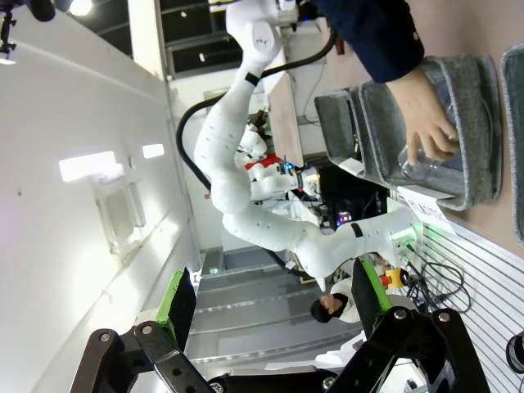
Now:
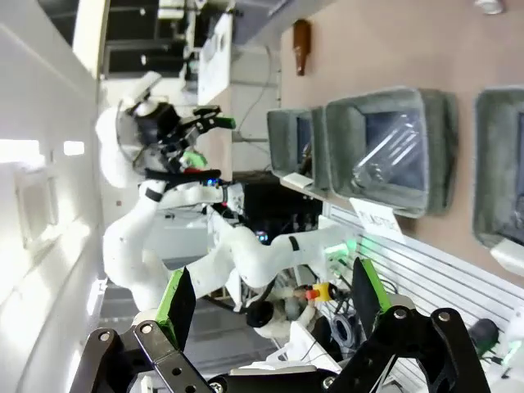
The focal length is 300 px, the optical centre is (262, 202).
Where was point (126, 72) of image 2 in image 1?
[192, 70]
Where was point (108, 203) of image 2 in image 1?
[196, 198]
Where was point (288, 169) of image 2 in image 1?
[346, 153]
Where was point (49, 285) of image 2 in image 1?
[139, 284]
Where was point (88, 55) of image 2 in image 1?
[150, 60]
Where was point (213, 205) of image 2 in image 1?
[292, 191]
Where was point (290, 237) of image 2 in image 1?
[352, 224]
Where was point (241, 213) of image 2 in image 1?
[318, 197]
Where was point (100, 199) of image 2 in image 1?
[187, 194]
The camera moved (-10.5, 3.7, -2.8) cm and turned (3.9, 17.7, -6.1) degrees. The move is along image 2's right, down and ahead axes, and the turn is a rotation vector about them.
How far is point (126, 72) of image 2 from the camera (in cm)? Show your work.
Same point in image 1: (192, 70)
Lens distortion: too large to triangulate
Estimated depth ~ 532.8 cm
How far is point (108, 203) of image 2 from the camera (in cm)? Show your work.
Same point in image 1: (196, 198)
Lens distortion: too large to triangulate
Estimated depth ~ 536.8 cm
